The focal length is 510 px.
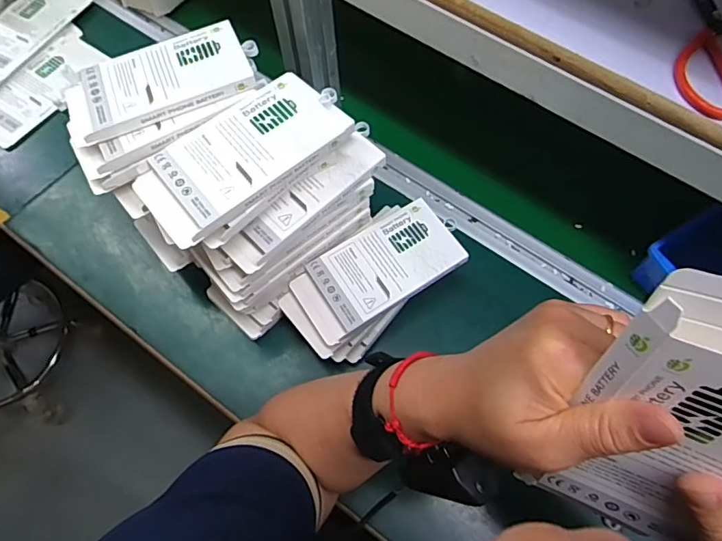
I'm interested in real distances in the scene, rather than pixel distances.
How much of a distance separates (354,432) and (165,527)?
11.8 cm

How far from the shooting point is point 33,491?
1113 millimetres

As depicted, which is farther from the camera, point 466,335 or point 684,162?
point 466,335

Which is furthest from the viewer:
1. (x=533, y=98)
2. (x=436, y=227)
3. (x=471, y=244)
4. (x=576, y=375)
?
(x=471, y=244)

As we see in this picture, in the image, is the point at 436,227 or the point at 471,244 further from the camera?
the point at 471,244

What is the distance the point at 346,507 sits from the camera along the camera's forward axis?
44.5 centimetres

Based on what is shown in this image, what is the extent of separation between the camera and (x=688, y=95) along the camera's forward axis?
1.111ft

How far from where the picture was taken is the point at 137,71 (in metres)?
0.428

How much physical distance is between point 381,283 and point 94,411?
3.143 feet

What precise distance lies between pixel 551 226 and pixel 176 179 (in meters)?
0.404

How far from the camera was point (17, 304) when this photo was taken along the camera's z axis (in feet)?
3.939

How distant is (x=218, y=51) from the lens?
432mm

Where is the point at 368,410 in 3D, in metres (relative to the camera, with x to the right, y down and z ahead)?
(0.005, 0.084, 0.303)

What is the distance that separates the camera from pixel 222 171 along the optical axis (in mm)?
380

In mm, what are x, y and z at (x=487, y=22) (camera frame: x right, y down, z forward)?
(97, -190, 384)

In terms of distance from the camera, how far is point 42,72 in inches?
25.72

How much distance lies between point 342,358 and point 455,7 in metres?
0.313

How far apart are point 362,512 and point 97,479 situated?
2.969 feet

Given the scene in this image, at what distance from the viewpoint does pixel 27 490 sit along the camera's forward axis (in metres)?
1.115

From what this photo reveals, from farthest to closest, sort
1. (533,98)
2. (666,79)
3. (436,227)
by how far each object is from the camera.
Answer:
(436,227), (533,98), (666,79)

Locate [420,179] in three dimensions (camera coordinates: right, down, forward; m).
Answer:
(0.069, -0.106, 0.589)

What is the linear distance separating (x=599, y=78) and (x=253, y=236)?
0.285m

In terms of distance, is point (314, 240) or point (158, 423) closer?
point (314, 240)
